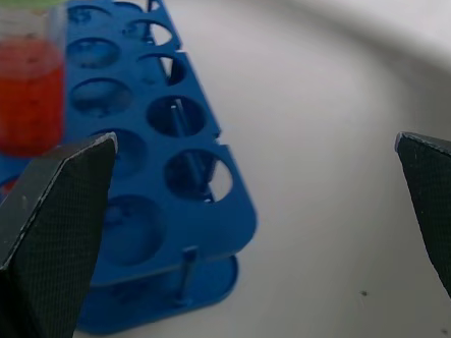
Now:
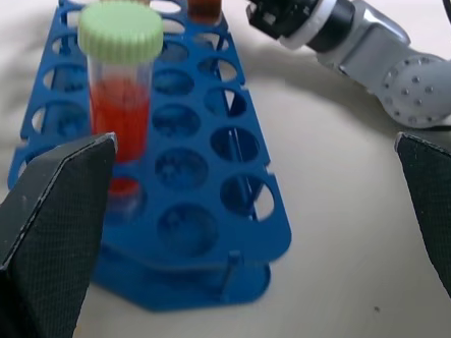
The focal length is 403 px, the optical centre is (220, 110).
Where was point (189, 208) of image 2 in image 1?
[127, 199]
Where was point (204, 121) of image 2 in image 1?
[136, 93]
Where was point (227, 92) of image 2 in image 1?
[164, 59]
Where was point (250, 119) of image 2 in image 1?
[193, 85]
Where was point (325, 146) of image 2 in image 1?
[285, 112]
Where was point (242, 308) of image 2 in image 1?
[208, 313]
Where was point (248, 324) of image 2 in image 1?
[217, 330]
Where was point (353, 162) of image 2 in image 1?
[318, 127]
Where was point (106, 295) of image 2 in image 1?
hidden
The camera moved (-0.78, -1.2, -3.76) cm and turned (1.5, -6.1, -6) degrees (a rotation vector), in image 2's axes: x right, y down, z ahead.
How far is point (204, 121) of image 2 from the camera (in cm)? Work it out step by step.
Match in image 1: (136, 93)
Lens distortion: small
Without the rotation = (136, 93) rotated by (-1.5, 6.1, 6) degrees = (182, 97)
Parallax in y = 97 - 121 = -24 px
Pixels from centre = 97 - 110 = -13 px
Depth = (focal length · move down - pixels from centre · move ahead) / parallax = (403 · (-1.2) - (-13) · (-3.76)) / (-24) = (-483.6 - 48.88) / (-24) = -532.48 / (-24) = 22.2 cm
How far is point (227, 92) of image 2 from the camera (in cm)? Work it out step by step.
Match in image 1: (164, 59)
Lens distortion: small
Without the rotation = (164, 59) rotated by (-1.5, 6.1, 6) degrees = (212, 67)
Parallax in y = 67 - 92 = -25 px
Pixels from centre = 67 - 110 = -43 px
Depth = (focal length · move down - pixels from centre · move ahead) / parallax = (403 · (-1.2) - (-43) · (-3.76)) / (-25) = (-483.6 - 161.68) / (-25) = -645.28 / (-25) = 25.8 cm
